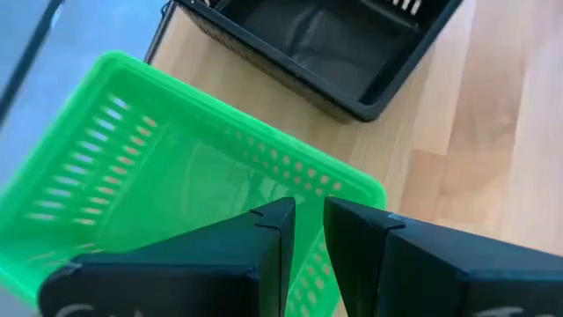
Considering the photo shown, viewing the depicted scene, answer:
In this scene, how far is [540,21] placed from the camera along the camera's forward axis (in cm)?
25.6

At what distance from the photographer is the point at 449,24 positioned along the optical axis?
262 millimetres

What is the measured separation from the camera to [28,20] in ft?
4.053

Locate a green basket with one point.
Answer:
(167,184)

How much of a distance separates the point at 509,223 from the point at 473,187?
0.036 meters

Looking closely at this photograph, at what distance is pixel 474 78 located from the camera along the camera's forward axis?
9.73 inches

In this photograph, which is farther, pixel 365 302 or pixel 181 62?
pixel 181 62

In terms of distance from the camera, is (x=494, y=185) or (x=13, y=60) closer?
(x=494, y=185)

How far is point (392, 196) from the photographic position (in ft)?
0.749

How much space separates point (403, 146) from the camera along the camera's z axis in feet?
0.779

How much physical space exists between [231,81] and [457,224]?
0.739 feet

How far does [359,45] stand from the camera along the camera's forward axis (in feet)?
0.792

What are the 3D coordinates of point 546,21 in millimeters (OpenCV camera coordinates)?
(237, -126, 255)

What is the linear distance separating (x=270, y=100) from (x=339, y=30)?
85 millimetres

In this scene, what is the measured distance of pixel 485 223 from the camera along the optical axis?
0.218 meters

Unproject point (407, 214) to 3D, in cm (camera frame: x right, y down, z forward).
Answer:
(9.8, 4.2, 22.3)

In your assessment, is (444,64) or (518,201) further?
(444,64)

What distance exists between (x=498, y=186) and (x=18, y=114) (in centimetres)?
154.8
